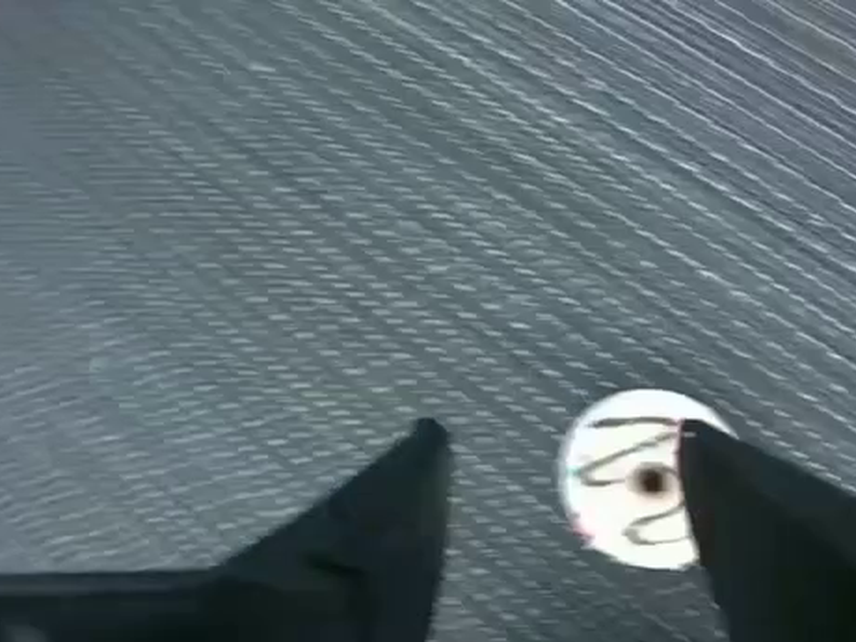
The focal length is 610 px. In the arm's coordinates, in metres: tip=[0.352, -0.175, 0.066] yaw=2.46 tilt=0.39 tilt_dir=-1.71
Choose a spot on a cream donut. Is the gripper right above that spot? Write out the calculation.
Cream donut: at (635, 479)
Spot straight below the gripper: (594, 400)
Offset right in the picture ~ 0.012 m
Offset up in the picture ~ -0.021 m
Picture right, in the arm's axes = (cos(yaw), sin(yaw)) = (cos(2.46), sin(2.46)) = (-0.777, 0.630)
Picture up, in the arm's axes = (-sin(yaw), cos(yaw)) = (-0.630, -0.777)
Move = offset right * picture right + offset up * picture up = 0.012 * (-0.777, 0.630) + (-0.021) * (-0.630, -0.777) = (0.004, 0.024) m
New position = tip + move = (0.352, -0.175) + (0.004, 0.024) = (0.356, -0.151) m
Length of the move = sqrt(0.004**2 + 0.024**2) = 0.024 m
Lined up (within 0.02 m)? 0.024 >= 0.02, so no
